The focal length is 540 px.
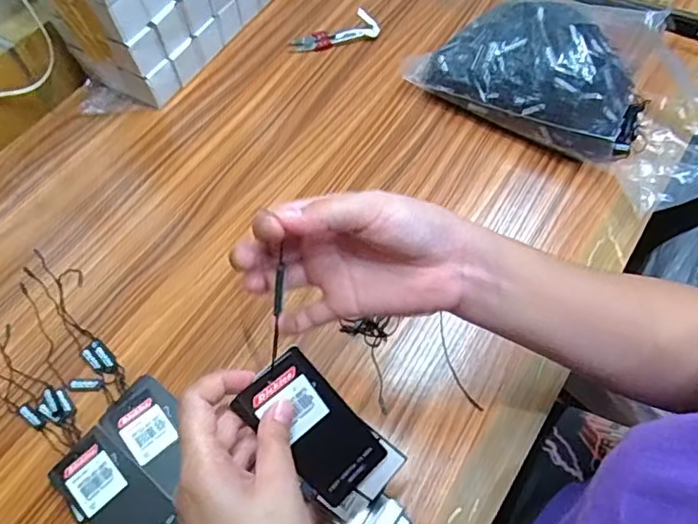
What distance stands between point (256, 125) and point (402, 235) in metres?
0.361

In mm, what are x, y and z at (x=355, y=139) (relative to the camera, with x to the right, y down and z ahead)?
(7, -130, 579)

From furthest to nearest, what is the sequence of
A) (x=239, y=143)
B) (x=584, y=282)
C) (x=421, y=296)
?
(x=239, y=143), (x=584, y=282), (x=421, y=296)

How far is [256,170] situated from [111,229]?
6.15 inches

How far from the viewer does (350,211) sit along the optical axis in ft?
0.915

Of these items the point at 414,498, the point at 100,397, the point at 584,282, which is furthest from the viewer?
the point at 100,397

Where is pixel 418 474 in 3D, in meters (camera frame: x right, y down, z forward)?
(0.052, 0.159, 0.411)

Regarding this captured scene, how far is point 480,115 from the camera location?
1.879ft

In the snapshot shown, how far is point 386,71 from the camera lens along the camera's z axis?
61.4 cm

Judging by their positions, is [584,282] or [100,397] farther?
[100,397]

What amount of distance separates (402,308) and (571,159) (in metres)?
0.338

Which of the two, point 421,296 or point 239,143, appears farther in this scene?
point 239,143

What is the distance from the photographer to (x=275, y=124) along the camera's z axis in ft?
1.942

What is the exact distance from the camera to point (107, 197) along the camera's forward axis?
0.558 metres

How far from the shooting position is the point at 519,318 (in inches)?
12.49

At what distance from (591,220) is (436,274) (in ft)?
0.954

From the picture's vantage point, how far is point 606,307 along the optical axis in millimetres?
331

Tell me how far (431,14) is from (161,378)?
0.528 metres

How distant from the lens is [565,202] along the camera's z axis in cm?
52.7

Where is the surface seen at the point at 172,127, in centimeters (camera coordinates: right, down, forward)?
(-19.5, -14.9, 59.8)

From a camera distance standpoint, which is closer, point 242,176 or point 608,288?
point 608,288

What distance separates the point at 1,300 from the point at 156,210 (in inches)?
6.42

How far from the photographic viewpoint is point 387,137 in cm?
57.9
